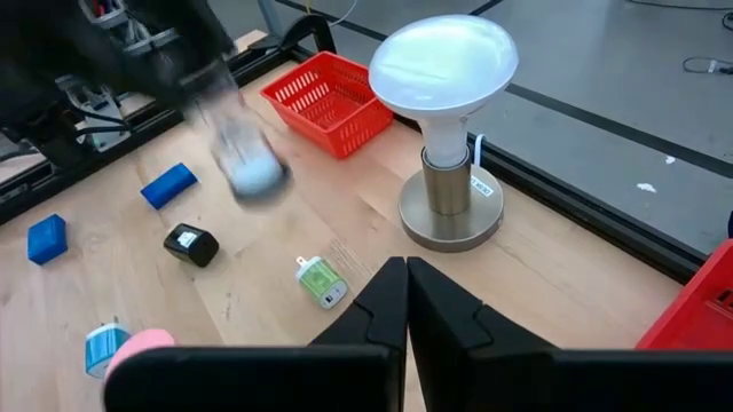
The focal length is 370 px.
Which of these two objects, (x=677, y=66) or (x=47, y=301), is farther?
(x=677, y=66)

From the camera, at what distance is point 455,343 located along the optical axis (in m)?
0.061

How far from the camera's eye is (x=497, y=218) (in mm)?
325

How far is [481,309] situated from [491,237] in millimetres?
276

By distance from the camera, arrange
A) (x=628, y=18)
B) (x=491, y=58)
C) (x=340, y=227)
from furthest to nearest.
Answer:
1. (x=628, y=18)
2. (x=340, y=227)
3. (x=491, y=58)

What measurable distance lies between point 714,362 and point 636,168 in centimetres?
160.3

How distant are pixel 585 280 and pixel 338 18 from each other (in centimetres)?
285.2

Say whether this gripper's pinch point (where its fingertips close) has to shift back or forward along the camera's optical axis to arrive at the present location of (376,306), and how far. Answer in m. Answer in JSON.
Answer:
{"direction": "back", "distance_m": 0.037}

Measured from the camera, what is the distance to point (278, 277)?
0.354 meters

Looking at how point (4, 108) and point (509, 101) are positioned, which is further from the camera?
point (509, 101)

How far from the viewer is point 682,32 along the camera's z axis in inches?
69.73

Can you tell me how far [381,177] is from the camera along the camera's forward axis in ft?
1.346

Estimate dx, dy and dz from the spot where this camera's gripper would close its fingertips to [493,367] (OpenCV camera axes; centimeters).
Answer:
(0.6, 0.2, -6.1)

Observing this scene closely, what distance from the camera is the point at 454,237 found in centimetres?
32.1

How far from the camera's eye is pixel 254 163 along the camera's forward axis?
0.804ft

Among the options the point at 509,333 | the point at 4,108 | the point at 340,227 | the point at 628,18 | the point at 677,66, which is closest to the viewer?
the point at 509,333

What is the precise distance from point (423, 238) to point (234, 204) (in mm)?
232

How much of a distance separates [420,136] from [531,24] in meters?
2.128

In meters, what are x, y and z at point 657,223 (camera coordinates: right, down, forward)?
(0.925, 0.051, 1.177)

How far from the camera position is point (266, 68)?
62.0cm

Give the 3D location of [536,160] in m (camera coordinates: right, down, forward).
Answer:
(0.658, -0.185, 1.455)

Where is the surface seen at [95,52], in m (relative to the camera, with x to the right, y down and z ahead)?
(-0.127, -0.072, 0.170)

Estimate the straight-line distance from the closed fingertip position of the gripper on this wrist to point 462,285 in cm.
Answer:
21.7

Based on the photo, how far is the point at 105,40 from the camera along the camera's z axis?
170mm

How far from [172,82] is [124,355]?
16.3cm

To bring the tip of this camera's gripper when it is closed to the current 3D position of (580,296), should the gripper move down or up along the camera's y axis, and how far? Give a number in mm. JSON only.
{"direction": "down", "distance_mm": 50}

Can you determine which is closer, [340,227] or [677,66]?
[340,227]
